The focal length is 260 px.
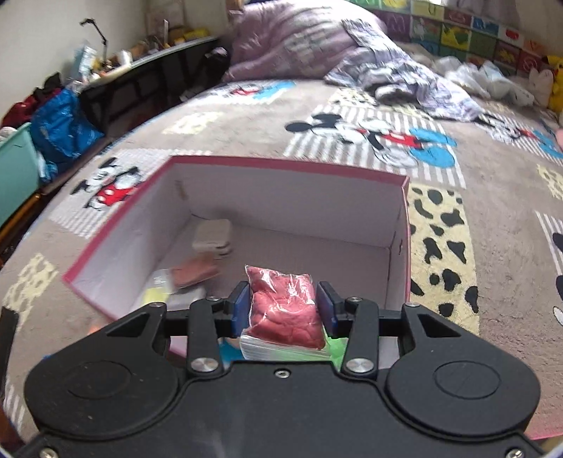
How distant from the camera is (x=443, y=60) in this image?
33.75 inches

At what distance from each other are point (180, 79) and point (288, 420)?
2117 millimetres

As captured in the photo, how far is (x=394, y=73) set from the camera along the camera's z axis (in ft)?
2.233

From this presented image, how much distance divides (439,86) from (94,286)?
1001 millimetres

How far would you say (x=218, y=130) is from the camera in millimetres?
589

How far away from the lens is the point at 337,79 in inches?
30.64

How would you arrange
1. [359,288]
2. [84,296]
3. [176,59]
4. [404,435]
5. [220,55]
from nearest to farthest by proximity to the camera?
[404,435]
[84,296]
[359,288]
[220,55]
[176,59]

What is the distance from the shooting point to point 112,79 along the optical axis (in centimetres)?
81.0

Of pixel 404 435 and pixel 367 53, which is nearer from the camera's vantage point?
pixel 404 435

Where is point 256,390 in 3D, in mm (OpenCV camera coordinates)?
(-6, 36, 50)

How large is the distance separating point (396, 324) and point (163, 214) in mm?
297

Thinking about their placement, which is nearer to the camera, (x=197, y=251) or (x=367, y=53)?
(x=197, y=251)

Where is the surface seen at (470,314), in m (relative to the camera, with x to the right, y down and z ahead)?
(0.203, 0.092, 0.217)

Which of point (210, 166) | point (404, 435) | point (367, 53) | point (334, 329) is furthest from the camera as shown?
point (367, 53)

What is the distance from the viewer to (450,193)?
0.351 m

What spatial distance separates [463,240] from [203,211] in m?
0.352

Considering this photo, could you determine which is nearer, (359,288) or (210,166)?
(359,288)

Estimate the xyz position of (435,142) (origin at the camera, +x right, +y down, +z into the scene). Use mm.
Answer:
(324, -181, 463)

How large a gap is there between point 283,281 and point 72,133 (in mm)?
1269

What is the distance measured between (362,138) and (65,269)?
593 millimetres

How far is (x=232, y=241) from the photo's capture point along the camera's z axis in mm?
321

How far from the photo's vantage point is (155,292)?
0.255 meters

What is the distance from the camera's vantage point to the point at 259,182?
0.920 ft
